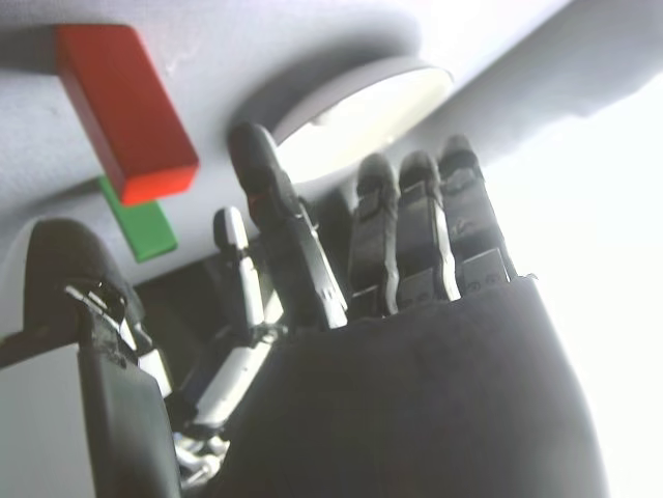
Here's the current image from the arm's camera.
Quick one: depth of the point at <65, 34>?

Roughly 4.5 inches.

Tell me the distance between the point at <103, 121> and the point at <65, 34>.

approx 1.3 inches

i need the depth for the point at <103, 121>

Its depth is about 4.6 inches.

